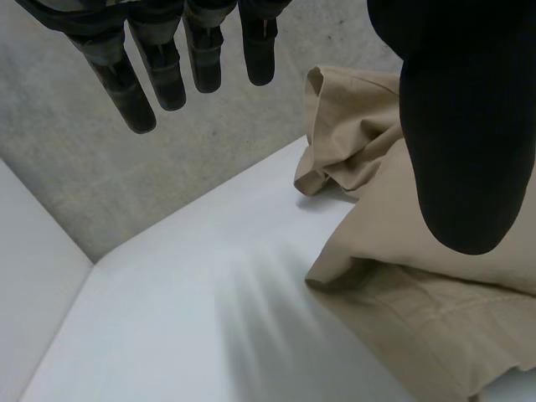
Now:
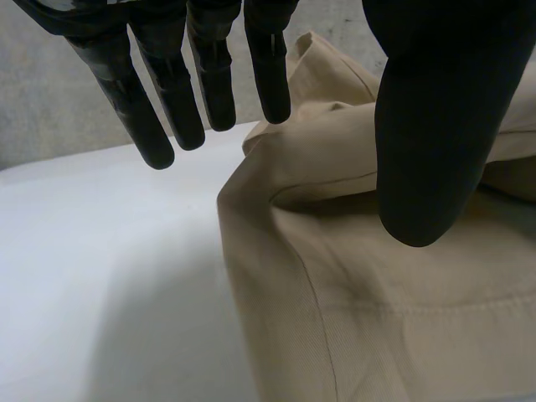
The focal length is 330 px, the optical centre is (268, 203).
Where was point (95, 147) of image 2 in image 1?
[161, 217]
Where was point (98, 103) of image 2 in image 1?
[152, 179]
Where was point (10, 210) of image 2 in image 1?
[124, 297]
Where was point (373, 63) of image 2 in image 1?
[379, 49]
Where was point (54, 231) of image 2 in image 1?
[167, 308]
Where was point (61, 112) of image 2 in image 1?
[126, 197]
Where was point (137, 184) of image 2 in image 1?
[214, 243]
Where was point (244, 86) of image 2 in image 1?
[268, 117]
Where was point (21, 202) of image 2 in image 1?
[128, 287]
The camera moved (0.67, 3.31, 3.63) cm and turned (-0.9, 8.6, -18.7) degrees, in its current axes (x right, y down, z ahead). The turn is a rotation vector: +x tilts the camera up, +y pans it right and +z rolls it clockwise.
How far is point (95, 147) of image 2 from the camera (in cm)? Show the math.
Match in image 1: (161, 217)
Lens distortion: small
Without the rotation = (161, 217) rotated by (0.9, -8.6, 18.7) degrees = (106, 167)
Disparity in y = 167 − 147 = 20 px
Pixels from centre = 167 − 203 = -36 px
Depth = (focal length × move down − pixels from centre × move ahead) / disparity = (330 × 3.31 − (-36) × 3.63) / 20 = (1092.3 − (-130.68)) / 20 = 1222.98 / 20 = 61.1 cm
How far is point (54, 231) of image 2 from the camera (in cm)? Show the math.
Match in image 1: (167, 308)
Lens distortion: small
Without the rotation = (167, 308) rotated by (0.9, -8.6, 18.7) degrees = (81, 261)
Disparity in y = 261 − 231 = 30 px
Pixels from centre = 261 − 203 = 58 px
Depth = (focal length × move down − pixels from centre × move ahead) / disparity = (330 × 3.31 − 58 × 3.63) / 30 = (1092.3 − 210.54) / 30 = 881.76 / 30 = 29.4 cm
